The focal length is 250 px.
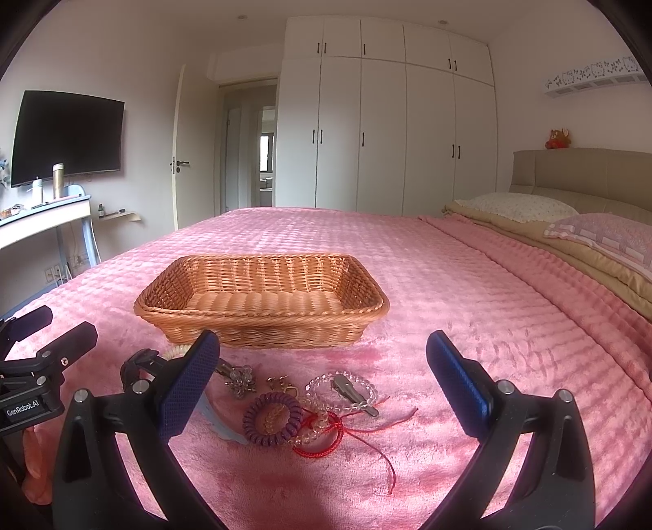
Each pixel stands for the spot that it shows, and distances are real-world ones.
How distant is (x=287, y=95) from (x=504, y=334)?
2304 millimetres

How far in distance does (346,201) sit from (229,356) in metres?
2.013

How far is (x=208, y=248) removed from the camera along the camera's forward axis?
627 millimetres

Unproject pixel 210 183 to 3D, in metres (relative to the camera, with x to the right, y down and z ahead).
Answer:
(-1.359, -0.973, 2.654)

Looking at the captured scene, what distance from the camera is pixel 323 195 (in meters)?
2.126

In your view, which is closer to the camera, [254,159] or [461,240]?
[461,240]

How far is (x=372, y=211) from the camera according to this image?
214.4 centimetres

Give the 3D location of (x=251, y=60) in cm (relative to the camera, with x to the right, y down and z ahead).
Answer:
(-86.2, -240.2, 212.5)

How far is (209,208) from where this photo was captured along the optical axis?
8.934 feet

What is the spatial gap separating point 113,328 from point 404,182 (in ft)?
7.216

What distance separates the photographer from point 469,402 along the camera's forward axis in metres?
0.064

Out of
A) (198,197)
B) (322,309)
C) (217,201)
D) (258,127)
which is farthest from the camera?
(258,127)

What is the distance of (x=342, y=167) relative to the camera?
6.676 ft

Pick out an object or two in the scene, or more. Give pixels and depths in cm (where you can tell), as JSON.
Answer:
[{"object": "red cord bracelet", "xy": [326, 440]}, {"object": "small metal charm", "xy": [241, 379], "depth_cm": 20.8}, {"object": "clear bead bracelet", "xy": [313, 402]}, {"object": "purple coil bracelet", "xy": [272, 420]}, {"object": "basket", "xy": [261, 330], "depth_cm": 25.0}]

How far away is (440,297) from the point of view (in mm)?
413

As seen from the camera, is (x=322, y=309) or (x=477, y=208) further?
(x=477, y=208)

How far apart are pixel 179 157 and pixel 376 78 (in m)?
1.962

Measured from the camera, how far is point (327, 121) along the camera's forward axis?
1.906m
